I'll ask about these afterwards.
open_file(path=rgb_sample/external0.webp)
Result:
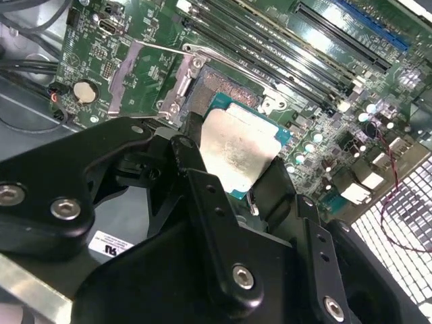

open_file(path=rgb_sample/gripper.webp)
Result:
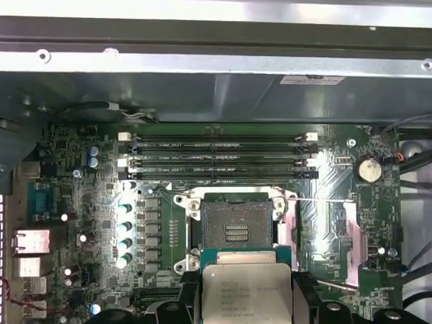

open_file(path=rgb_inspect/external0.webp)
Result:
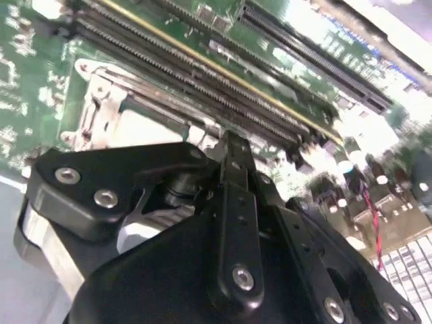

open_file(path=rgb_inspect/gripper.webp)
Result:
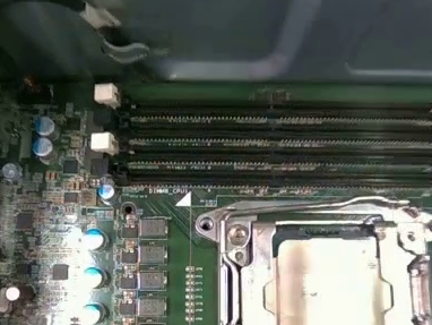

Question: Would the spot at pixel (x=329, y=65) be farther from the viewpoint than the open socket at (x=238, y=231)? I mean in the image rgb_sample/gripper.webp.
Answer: no

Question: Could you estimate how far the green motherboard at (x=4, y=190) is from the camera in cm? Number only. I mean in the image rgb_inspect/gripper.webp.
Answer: 18.5

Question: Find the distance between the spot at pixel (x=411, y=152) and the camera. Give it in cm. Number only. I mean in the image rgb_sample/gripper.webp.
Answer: 27.8

